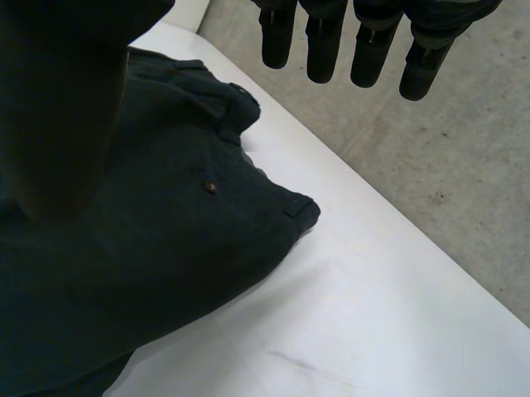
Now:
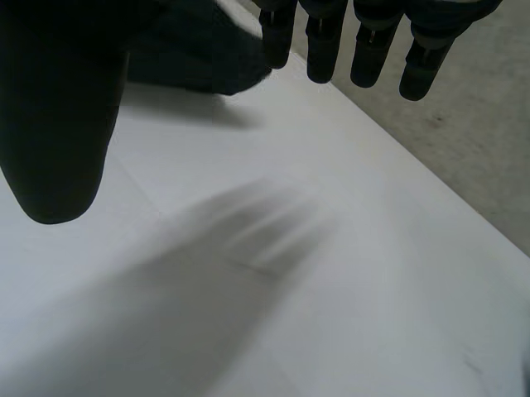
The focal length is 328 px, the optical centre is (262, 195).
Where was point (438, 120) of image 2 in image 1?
[441, 197]
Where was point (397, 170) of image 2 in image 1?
[404, 245]
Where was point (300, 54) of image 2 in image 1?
[310, 130]
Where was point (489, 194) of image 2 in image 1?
[493, 270]
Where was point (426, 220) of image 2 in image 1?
[436, 296]
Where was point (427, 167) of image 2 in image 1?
[432, 241]
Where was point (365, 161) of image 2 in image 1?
[375, 236]
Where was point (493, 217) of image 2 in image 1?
[500, 293]
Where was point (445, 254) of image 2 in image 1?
[457, 332]
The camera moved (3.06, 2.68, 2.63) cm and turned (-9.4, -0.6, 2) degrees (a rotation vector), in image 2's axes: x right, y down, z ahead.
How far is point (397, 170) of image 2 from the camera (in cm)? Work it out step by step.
Match in image 1: (404, 245)
Lens distortion: small
Corrected for the turn = (404, 245) rotated by (9.4, 0.6, -2) degrees = (407, 186)
Parallax in y = 186 − 170 = 16 px
Pixels from centre = 186 − 195 = -9 px
Depth = (focal length × move down − pixels from centre × move ahead) / parallax = (328 × 2.68 − (-9) × 2.63) / 16 = (879.04 − (-23.67)) / 16 = 902.71 / 16 = 56.4 cm
